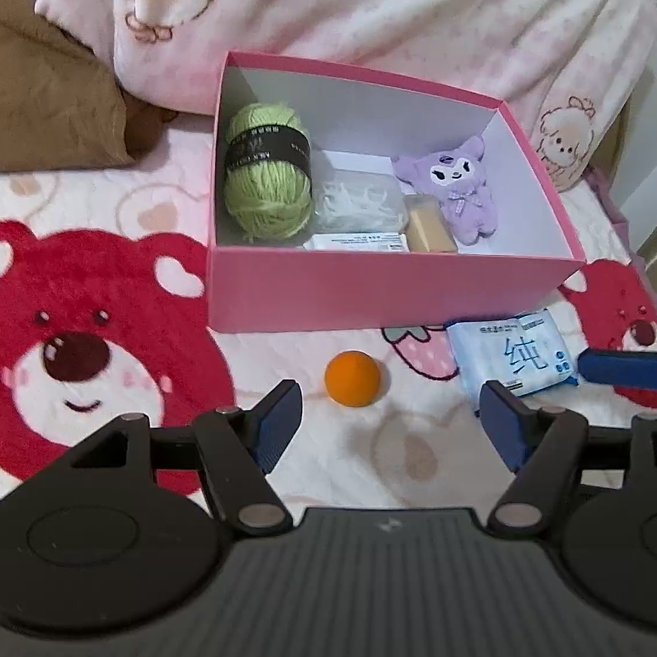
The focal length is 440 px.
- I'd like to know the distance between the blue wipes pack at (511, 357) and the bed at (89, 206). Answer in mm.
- approximately 394 mm
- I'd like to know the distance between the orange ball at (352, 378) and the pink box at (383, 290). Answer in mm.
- approximately 63 mm
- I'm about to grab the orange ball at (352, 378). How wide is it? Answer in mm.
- approximately 39 mm
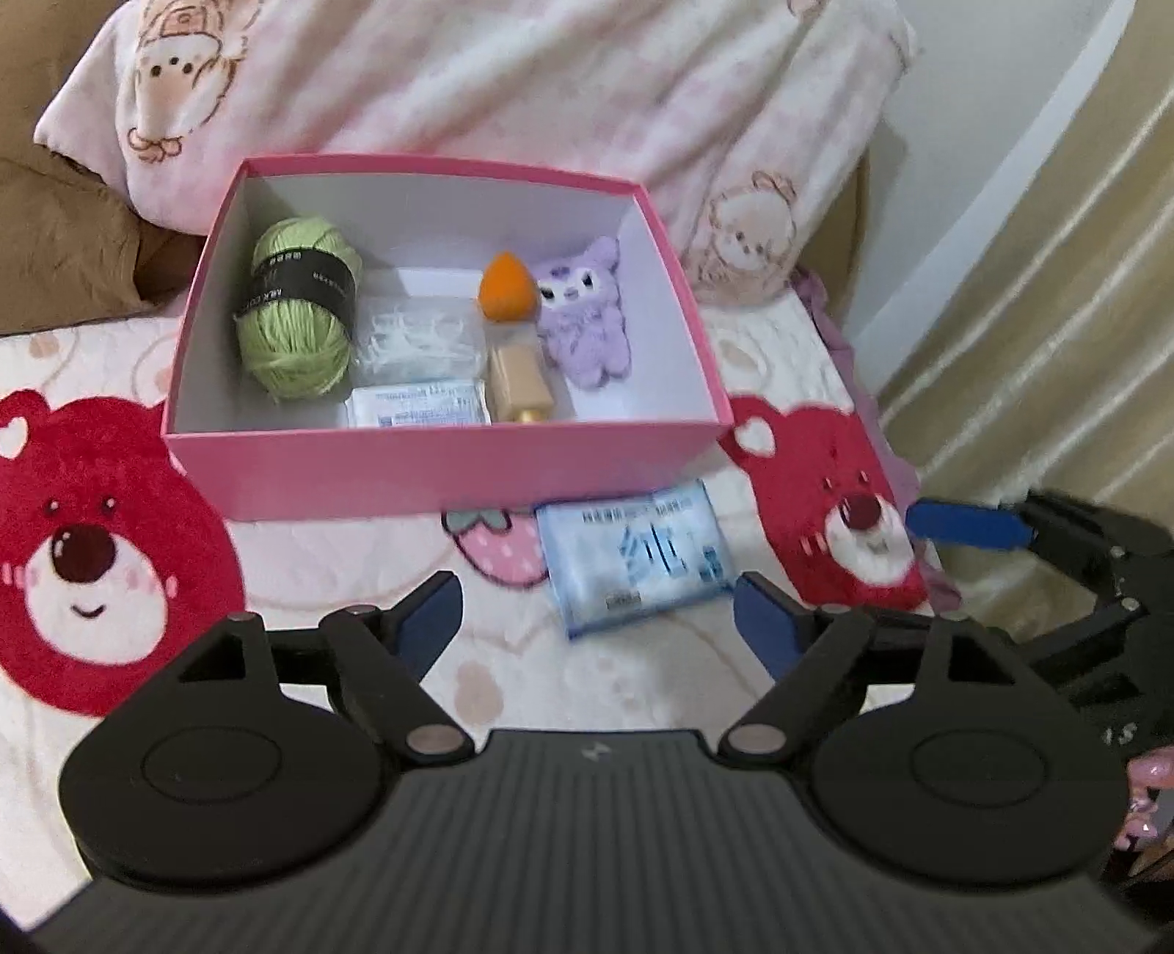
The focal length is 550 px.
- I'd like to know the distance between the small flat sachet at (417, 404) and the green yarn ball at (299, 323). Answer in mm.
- approximately 91 mm
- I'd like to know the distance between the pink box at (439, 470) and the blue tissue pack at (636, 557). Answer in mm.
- approximately 140 mm
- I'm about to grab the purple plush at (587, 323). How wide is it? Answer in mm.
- approximately 62 mm
